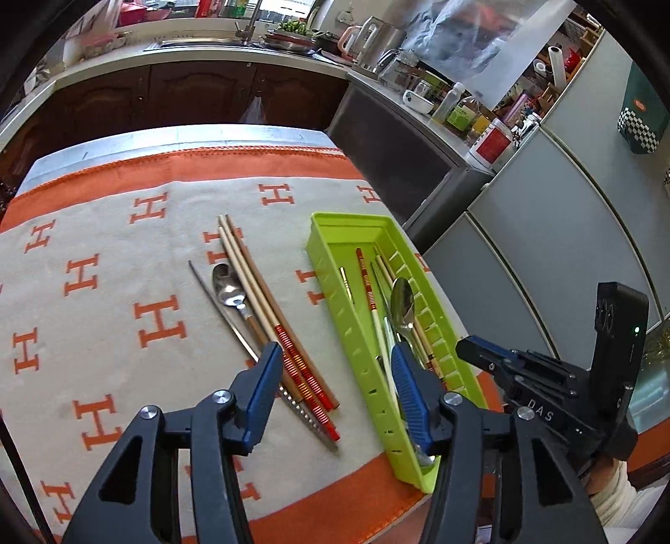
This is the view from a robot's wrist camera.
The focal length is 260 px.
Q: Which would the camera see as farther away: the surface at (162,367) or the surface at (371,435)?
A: the surface at (371,435)
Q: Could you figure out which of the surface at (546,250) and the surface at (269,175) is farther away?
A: the surface at (546,250)
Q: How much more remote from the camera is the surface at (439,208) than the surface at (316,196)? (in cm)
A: 31.4 cm
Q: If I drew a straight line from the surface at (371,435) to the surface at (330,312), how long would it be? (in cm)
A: 13.0 cm
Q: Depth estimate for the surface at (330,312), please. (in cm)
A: 26.4 cm
